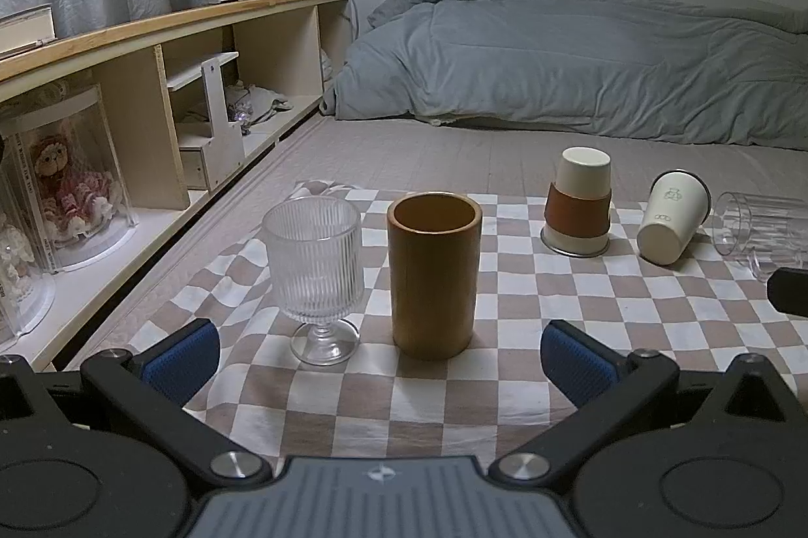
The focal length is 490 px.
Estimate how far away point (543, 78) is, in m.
1.106
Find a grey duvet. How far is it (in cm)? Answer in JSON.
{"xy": [609, 66], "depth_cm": 109.3}
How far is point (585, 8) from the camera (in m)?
1.216
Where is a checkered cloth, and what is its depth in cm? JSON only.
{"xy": [512, 333], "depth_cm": 40.5}
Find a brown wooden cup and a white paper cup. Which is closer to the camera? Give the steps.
Brown wooden cup: pixel (434, 271), depth: about 34.7 cm
White paper cup: pixel (674, 215), depth: about 46.4 cm
Compare the depths: 34.7 < 46.4
Closer: brown wooden cup
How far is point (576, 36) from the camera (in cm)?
115.5
